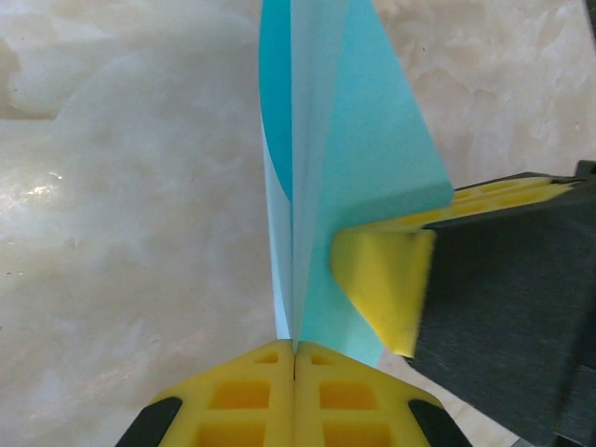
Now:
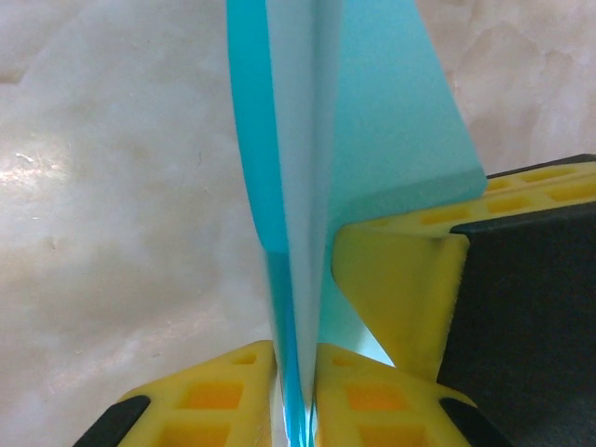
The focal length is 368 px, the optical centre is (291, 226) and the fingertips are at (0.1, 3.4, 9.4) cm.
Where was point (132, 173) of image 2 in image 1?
[139, 188]
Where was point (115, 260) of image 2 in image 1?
[123, 258]
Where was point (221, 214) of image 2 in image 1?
[209, 221]
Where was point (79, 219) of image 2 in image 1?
[96, 224]
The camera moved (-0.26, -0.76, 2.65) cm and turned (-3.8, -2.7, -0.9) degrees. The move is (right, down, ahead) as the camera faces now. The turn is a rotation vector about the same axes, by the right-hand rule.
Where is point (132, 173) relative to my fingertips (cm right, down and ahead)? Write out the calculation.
In image 1: (139, 188)
Lens distortion: small
With the camera's turn undone = (139, 188) rotated by (3.8, 2.7, 0.9) degrees = (158, 162)
Parallax in x = 158 − 132 = 26 px
Pixels from centre = 158 − 291 = -133 px
Depth = (focal length × move right − pixels from centre × move ahead) / parallax = (368 × (-0.26) − (-133) × 2.65) / 26 = (-95.68 − (-352.45)) / 26 = 256.77 / 26 = 9.9 cm
Right of the camera = (x − centre x) × depth / focal length = (132 − 291) × 9.9 / 368 = -4.3 cm
Down from the camera = (y − centre y) × depth / focal length = (173 − 226) × 9.9 / 368 = -1.4 cm
From the fingertips = (right, down, depth) − fingertips = (-4.3, -1.4, 9.9) − (0.1, 3.4, 9.4) = (-4.4, -4.8, 0.5) cm
Between the fingers? no
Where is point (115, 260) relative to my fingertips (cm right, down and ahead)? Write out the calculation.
In image 1: (123, 258)
Lens distortion: small
With the camera's turn undone = (123, 258) rotated by (3.8, 2.7, 0.9) degrees = (144, 231)
Parallax in x = 144 − 115 = 29 px
Pixels from centre = 144 − 291 = -147 px
Depth = (focal length × move right − pixels from centre × move ahead) / parallax = (368 × (-0.26) − (-147) × 2.65) / 29 = (-95.68 − (-389.55)) / 29 = 293.87 / 29 = 10.1 cm
Right of the camera = (x − centre x) × depth / focal length = (115 − 291) × 10.1 / 368 = -4.8 cm
Down from the camera = (y − centre y) × depth / focal length = (260 − 226) × 10.1 / 368 = 0.9 cm
From the fingertips = (right, down, depth) − fingertips = (-4.8, 0.9, 10.1) − (0.1, 3.4, 9.4) = (-4.9, -2.5, 0.7) cm
Between the fingers? no
